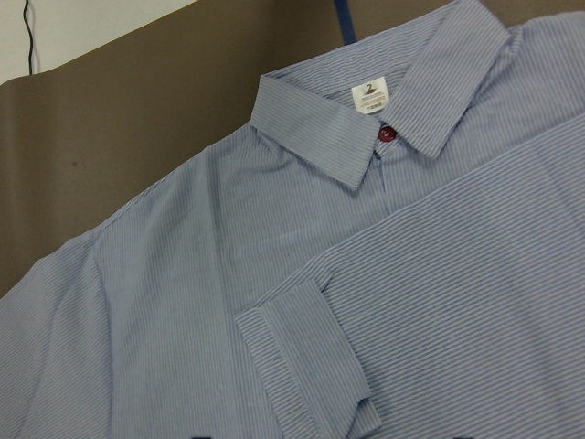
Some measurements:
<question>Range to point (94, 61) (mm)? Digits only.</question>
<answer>425</answer>
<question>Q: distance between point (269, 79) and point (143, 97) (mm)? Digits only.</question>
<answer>130</answer>
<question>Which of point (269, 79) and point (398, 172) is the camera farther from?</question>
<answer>point (269, 79)</answer>
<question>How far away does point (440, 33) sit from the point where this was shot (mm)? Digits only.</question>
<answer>300</answer>
